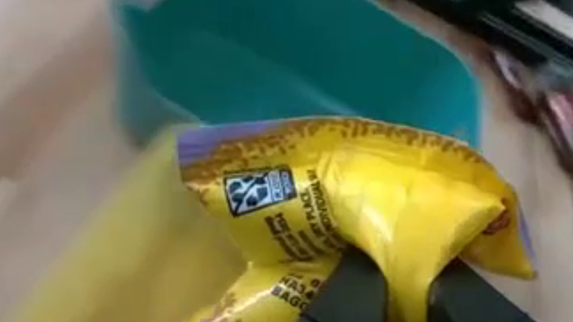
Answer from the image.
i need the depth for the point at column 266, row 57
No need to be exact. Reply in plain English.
Measured from the camera, the point at column 266, row 57 is 41 cm away.

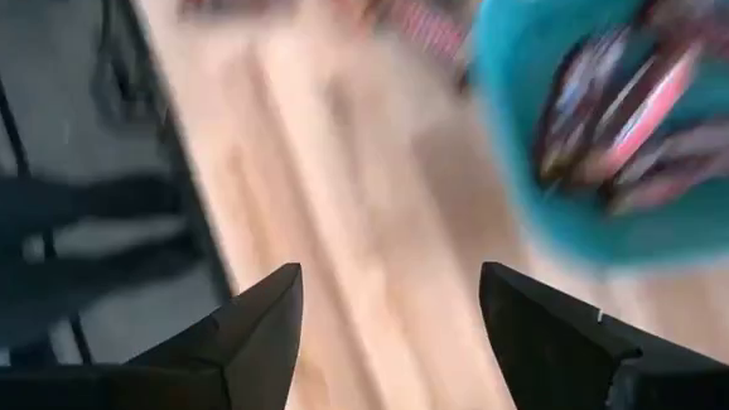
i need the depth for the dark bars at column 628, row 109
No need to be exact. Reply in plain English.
Measured from the camera, the dark bars at column 628, row 109 is 21 cm away.

